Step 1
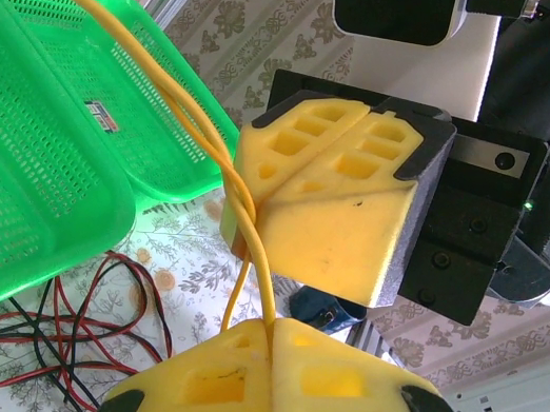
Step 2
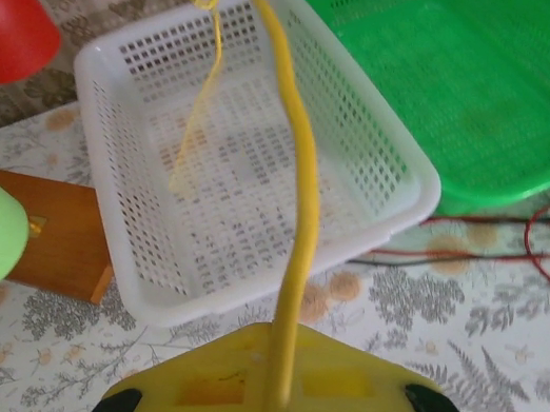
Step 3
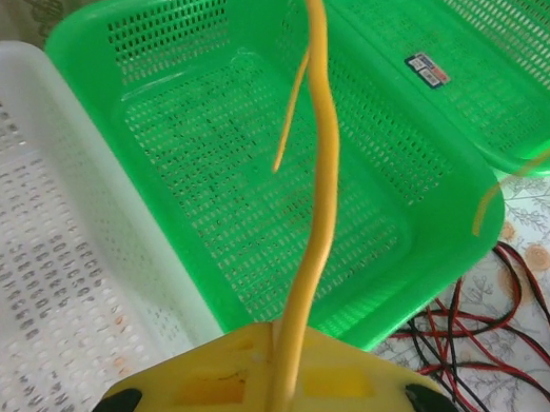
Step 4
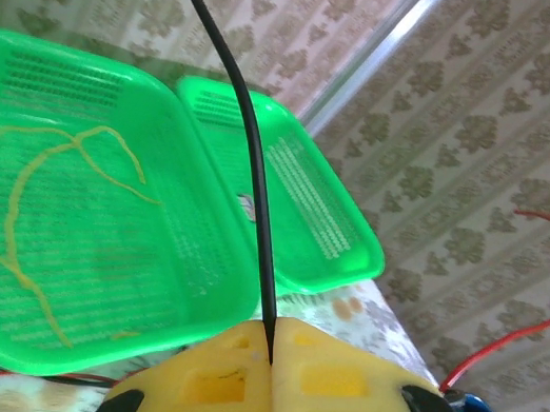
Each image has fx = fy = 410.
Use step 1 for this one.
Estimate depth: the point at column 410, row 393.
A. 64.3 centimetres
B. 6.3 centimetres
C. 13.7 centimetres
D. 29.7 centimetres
B
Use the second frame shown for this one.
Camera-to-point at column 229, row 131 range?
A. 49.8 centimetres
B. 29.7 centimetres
A
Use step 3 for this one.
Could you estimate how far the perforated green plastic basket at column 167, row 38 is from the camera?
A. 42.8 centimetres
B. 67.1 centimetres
A
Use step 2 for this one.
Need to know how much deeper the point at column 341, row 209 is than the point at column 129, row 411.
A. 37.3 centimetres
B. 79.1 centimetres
A
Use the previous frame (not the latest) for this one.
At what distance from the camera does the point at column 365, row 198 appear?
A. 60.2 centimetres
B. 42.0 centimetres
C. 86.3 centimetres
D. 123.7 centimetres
B
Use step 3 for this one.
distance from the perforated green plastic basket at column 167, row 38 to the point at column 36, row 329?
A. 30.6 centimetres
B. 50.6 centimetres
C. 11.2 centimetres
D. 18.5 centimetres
A
